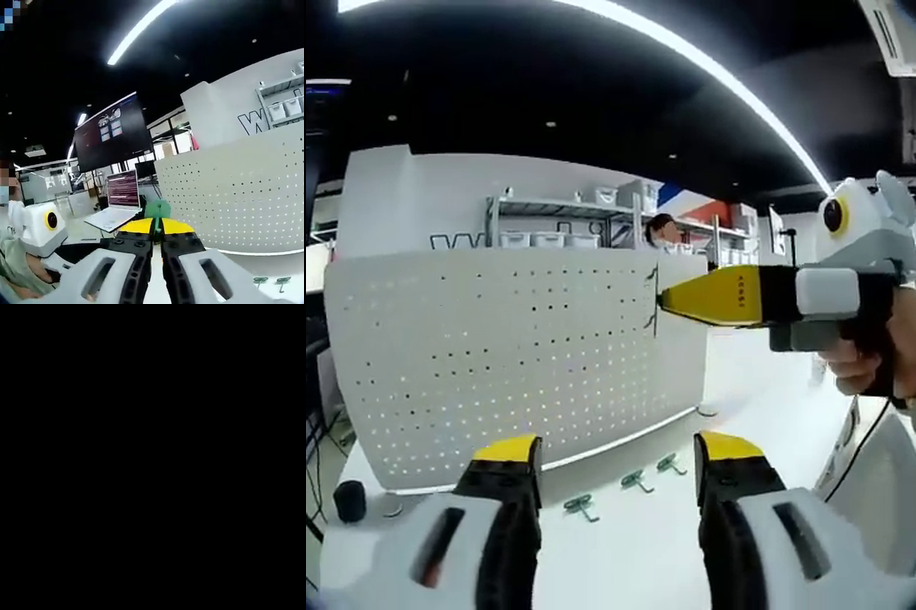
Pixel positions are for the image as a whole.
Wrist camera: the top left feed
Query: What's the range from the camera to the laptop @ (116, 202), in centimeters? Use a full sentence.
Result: The laptop @ (116, 202) appears at a camera distance of 85.2 centimeters.
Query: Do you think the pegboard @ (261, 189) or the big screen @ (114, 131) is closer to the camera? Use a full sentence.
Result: Of the big screen @ (114, 131) and the pegboard @ (261, 189), the one nearer the lens is the pegboard.
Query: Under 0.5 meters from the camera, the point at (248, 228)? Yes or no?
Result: Yes.
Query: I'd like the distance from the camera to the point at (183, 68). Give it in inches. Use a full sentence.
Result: Looking through the camera, the point at (183, 68) is about 85.9 inches away.
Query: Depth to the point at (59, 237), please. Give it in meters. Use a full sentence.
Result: The depth of the point at (59, 237) is 0.121 meters.
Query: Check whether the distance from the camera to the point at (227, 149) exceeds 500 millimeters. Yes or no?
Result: No.
